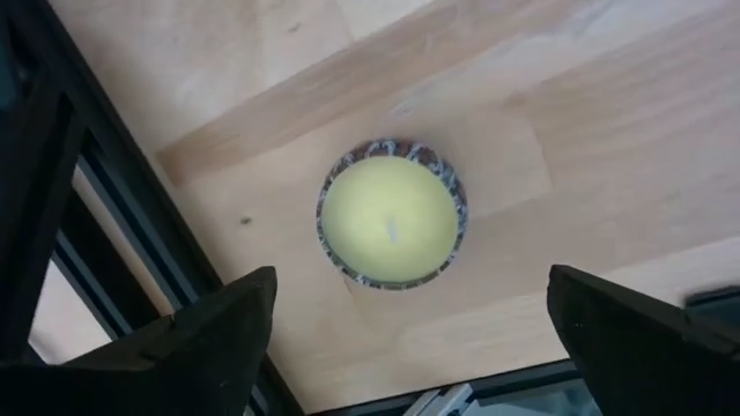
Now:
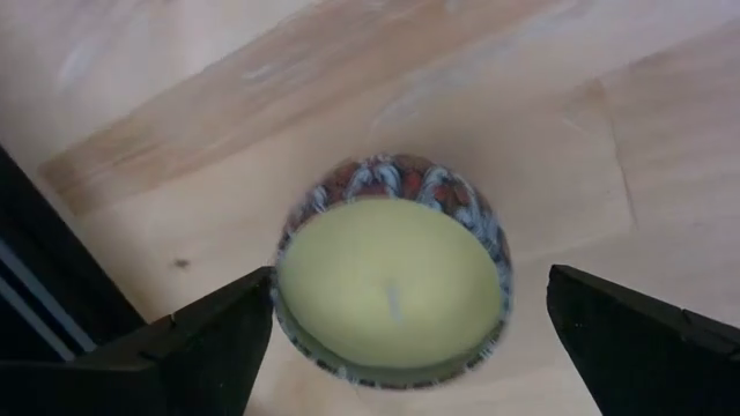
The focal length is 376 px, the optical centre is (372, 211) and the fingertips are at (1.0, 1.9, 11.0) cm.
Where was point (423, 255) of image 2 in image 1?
[411, 192]
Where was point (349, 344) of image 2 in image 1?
[364, 261]
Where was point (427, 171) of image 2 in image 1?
[413, 144]
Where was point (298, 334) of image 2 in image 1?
[331, 251]
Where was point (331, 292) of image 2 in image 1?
[354, 222]
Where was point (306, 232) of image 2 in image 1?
[341, 178]
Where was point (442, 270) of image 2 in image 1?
[422, 202]
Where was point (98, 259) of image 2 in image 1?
[186, 220]
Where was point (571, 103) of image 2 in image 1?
[505, 107]
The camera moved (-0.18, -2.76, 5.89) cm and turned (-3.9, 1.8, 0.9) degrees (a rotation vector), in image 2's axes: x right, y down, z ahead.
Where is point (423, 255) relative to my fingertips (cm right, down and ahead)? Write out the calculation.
In image 1: (411, 192)
Lens distortion: small
Corrected for the turn = (411, 192) rotated by (3.9, -1.8, -0.9) degrees = (399, 166)
Parallax in y = 166 - 255 = -89 px
Pixels from centre = 166 - 211 = -45 px
Depth = (focal length × move down - pixels from centre × move ahead) / parallax = (376 × (-2.76) - (-45) × 5.89) / (-89) = (-1037.76 - (-265.05)) / (-89) = -772.71 / (-89) = 8.7 cm
Right of the camera = (x - centre x) × depth / focal length = (423 - 372) × 8.7 / 376 = 1.2 cm
Down from the camera = (y - centre y) × depth / focal length = (255 - 211) × 8.7 / 376 = 1.0 cm
From the fingertips = (right, down, depth) - fingertips = (1.2, 1.0, 8.7) - (1.0, 1.9, 11.0) = (0.2, -0.9, -2.3) cm
Between the fingers? maybe
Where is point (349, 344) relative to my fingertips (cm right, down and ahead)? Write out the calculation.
In image 1: (364, 261)
Lens distortion: small
Corrected for the turn = (364, 261) rotated by (3.9, -1.8, -0.9) degrees = (353, 235)
Parallax in y = 235 - 344 = -109 px
Pixels from centre = 235 - 211 = 24 px
Depth = (focal length × move down - pixels from centre × move ahead) / parallax = (376 × (-2.76) - 24 × 5.89) / (-109) = (-1037.76 - 141.36) / (-109) = -1179.12 / (-109) = 10.8 cm
Right of the camera = (x - centre x) × depth / focal length = (349 - 372) × 10.8 / 376 = -0.7 cm
Down from the camera = (y - centre y) × depth / focal length = (344 - 211) × 10.8 / 376 = 3.8 cm
From the fingertips = (right, down, depth) - fingertips = (-0.7, 3.8, 10.8) - (1.0, 1.9, 11.0) = (-1.7, 1.9, -0.2) cm
Between the fingers? maybe
